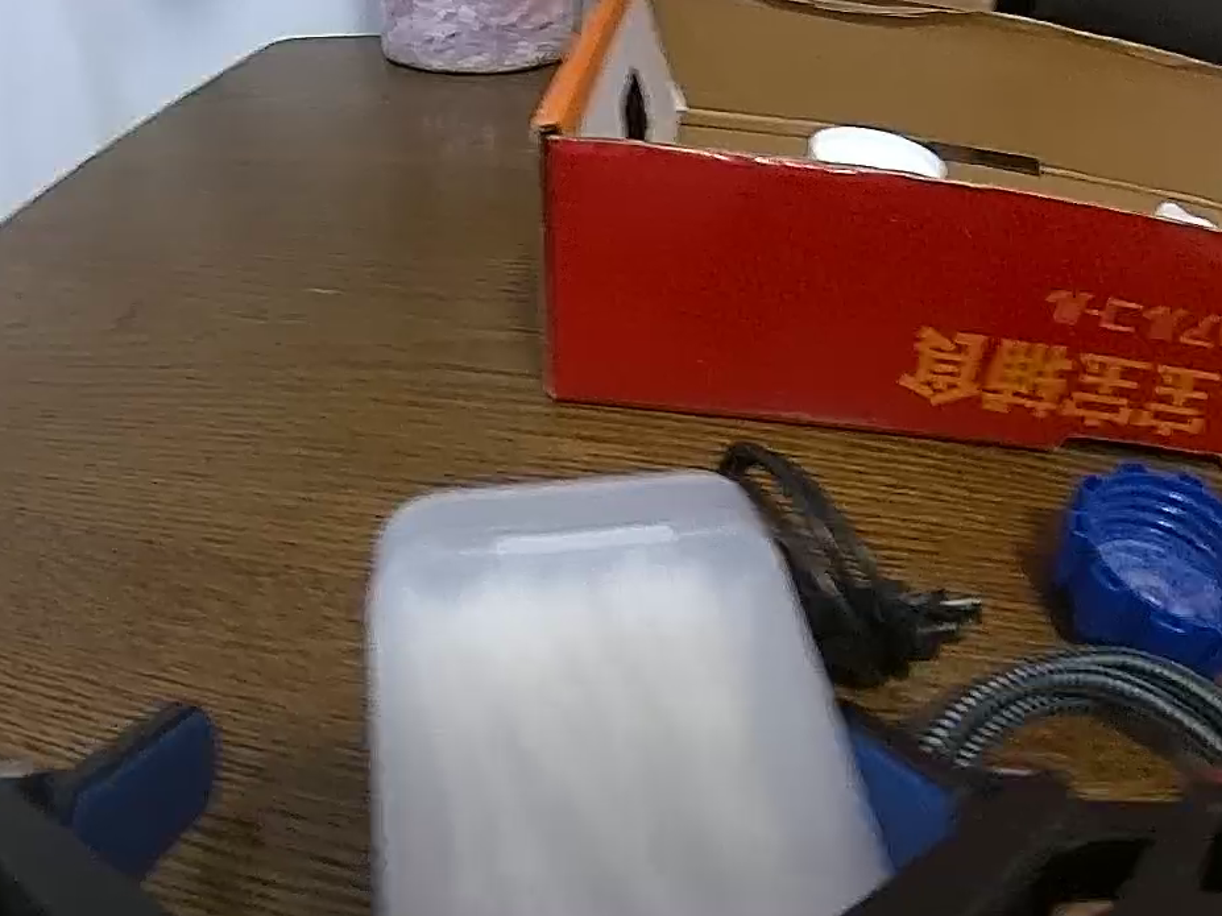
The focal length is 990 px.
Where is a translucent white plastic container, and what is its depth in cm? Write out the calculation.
Location: (599, 724)
Endpoints: (367, 738), (843, 721)
Size in pixels = √((843 − 367)² + (738 − 721)²) = 476 px
Actual size ≈ 6.3 cm
Distance from the camera = focal length × actual size / size in pixels = 990 × 6.3 / 476 = 13.1 cm
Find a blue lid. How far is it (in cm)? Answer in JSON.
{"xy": [1172, 572], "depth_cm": 17.5}
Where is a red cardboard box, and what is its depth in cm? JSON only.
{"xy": [981, 328], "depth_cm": 20.8}
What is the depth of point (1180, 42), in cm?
37.1
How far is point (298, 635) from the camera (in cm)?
19.0
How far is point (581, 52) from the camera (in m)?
0.256
